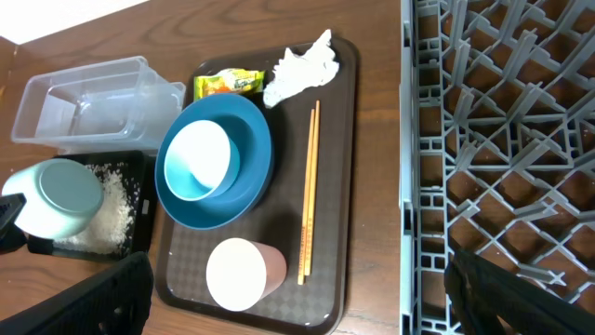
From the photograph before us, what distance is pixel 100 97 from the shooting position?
627mm

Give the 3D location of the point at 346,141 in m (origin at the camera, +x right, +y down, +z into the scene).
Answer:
(0.070, -0.033, 0.409)

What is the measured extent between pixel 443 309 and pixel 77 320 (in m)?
0.346

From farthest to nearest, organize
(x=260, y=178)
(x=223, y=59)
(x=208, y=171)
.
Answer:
(x=223, y=59) → (x=208, y=171) → (x=260, y=178)

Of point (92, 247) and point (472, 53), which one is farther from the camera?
point (92, 247)

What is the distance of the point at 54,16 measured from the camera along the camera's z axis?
73.9 centimetres

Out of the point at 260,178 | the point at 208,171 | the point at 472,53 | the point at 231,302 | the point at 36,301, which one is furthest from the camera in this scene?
the point at 36,301

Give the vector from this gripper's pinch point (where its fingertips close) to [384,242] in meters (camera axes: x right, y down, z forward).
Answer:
(0.109, 0.058, 0.270)

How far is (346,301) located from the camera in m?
0.365

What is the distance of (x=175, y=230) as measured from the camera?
0.486 m

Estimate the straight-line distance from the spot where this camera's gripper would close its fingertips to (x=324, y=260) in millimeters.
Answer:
303

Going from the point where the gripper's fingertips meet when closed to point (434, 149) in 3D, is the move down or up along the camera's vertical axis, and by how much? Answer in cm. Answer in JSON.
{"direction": "up", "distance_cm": 5.5}

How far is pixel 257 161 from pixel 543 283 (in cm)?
35.6

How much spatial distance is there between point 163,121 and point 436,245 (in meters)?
0.445

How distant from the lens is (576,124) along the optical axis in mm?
304

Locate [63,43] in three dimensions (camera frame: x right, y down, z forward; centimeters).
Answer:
(-59.2, -31.4, 76.5)

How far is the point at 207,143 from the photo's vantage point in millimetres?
470

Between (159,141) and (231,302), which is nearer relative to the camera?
(231,302)

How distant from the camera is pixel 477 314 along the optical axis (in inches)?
3.09

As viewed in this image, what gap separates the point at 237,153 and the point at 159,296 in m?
0.252

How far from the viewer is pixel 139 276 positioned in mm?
89

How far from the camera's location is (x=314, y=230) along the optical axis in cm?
39.8

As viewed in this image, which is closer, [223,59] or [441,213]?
[441,213]

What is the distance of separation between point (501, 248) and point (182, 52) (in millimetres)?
596

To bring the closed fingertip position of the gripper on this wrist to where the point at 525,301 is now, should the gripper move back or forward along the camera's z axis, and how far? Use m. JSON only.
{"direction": "back", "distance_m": 0.032}

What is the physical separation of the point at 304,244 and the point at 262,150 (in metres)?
0.148

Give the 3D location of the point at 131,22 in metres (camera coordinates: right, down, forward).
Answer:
(-0.367, -0.322, 0.672)
